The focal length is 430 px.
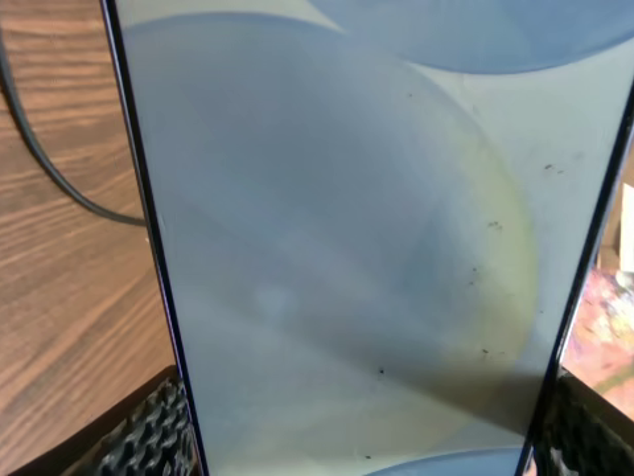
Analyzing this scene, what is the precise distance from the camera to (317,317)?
0.279 ft

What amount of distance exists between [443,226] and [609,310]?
95.4 centimetres

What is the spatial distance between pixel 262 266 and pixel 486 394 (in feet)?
0.18

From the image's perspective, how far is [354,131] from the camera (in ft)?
0.23

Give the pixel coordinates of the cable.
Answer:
(24, 122)

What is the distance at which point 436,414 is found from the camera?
93mm

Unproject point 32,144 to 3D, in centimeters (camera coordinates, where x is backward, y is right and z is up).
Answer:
(-23.0, -14.6, 4.8)

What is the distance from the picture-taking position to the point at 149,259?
0.32 meters

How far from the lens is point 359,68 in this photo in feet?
0.22

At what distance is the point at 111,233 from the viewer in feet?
0.94

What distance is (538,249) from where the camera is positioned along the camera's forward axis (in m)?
0.07

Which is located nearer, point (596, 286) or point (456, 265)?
point (456, 265)

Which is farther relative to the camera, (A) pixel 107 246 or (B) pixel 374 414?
(A) pixel 107 246

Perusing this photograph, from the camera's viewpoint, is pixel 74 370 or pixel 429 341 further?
pixel 74 370

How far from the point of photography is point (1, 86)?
0.22 meters

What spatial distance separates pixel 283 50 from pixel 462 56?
27 mm

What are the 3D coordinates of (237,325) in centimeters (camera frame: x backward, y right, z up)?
(-8.7, -1.6, -1.7)

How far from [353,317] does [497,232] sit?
0.03 metres
